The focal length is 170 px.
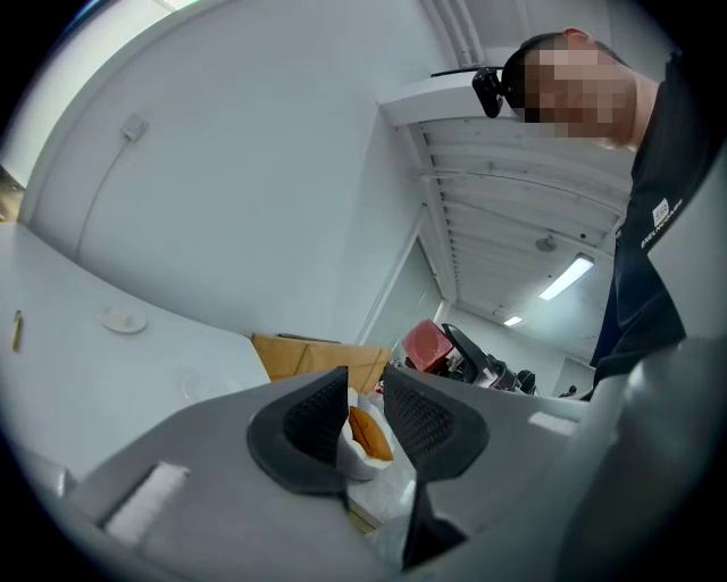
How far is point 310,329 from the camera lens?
44.66 inches

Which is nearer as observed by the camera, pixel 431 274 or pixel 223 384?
pixel 223 384

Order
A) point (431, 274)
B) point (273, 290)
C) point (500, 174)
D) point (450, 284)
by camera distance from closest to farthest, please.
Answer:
point (273, 290) < point (500, 174) < point (431, 274) < point (450, 284)

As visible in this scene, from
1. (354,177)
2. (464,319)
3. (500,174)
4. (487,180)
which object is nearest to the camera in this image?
(354,177)

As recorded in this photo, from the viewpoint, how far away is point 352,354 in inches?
60.79

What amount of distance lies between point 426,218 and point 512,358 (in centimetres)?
474.8

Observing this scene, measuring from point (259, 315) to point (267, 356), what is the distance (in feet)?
0.75

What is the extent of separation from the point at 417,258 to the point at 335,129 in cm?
209.7

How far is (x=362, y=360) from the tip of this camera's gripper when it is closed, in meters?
1.82

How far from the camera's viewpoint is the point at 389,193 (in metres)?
1.30

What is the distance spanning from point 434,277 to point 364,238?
274.9 cm

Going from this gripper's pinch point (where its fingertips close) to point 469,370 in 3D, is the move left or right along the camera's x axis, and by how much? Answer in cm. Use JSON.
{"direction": "right", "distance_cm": 14.9}

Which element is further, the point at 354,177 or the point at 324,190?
the point at 354,177

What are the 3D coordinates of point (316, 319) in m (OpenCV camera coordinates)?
(-0.342, 0.232, 1.153)

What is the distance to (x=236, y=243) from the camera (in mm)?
636

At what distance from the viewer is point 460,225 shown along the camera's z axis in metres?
2.15

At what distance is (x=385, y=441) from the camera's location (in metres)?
1.16

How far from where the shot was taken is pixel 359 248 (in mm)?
1255

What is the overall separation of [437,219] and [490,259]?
1.30m

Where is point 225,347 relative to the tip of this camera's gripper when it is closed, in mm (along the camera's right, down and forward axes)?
(-490, 156, 365)

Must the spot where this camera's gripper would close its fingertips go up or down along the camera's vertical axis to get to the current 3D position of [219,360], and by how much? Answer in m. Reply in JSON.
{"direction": "down", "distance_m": 0.172}

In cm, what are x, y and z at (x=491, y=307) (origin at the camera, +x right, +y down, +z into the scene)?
(352.7, 58.3, 414.9)

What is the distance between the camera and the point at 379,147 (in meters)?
1.04

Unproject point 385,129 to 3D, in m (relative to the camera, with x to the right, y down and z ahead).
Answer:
(0.151, -1.181, 1.005)

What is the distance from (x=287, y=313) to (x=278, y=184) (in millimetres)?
695

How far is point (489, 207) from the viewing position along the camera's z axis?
1.57 metres
